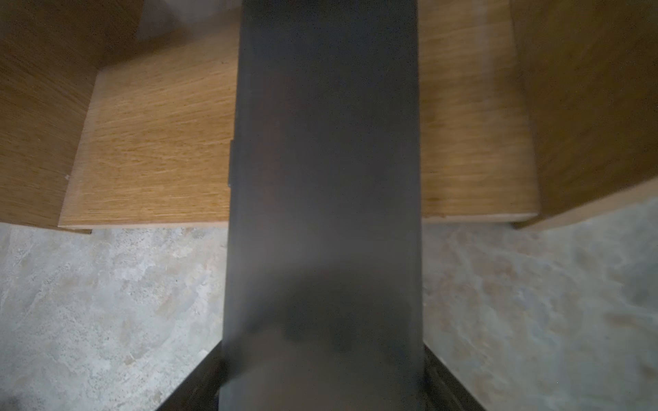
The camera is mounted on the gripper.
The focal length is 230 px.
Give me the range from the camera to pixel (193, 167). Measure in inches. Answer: 6.0 in.
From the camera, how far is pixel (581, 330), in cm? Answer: 9.6 cm.
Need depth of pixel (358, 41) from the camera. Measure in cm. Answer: 8.6 cm.
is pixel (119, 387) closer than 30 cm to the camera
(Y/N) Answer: Y.
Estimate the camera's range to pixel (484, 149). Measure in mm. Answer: 97 mm.
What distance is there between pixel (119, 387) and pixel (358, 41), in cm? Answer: 24.8 cm.
